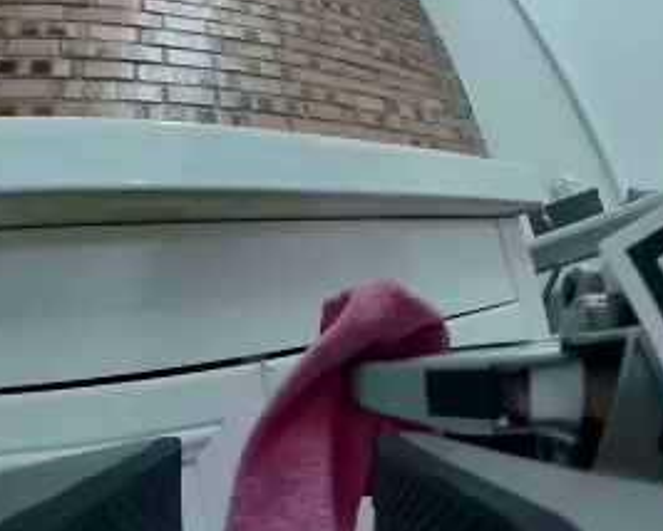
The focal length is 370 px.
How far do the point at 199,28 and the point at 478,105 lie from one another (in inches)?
41.05

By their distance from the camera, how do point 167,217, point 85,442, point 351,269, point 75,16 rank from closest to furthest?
point 85,442
point 167,217
point 351,269
point 75,16

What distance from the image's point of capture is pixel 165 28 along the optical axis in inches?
30.56

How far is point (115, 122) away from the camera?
0.179 meters

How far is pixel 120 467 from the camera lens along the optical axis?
0.068 meters

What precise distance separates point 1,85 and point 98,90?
21.3 centimetres

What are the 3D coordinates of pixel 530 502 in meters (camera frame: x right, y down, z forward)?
(0.035, 0.041, 0.058)

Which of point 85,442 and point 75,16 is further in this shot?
point 75,16

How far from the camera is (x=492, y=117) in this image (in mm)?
1311

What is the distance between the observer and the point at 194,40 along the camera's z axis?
81.3cm

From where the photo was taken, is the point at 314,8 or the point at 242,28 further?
the point at 314,8

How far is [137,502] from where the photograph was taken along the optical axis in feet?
0.222

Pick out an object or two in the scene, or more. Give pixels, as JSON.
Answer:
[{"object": "cloth", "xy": [321, 437]}]

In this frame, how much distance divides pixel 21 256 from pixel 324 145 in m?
0.209

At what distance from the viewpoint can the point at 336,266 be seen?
11.20 inches

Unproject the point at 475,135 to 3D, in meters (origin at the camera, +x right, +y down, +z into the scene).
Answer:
(0.555, -0.484, 1.360)

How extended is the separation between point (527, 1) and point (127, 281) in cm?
163.0

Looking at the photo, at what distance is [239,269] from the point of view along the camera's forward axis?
24.3cm
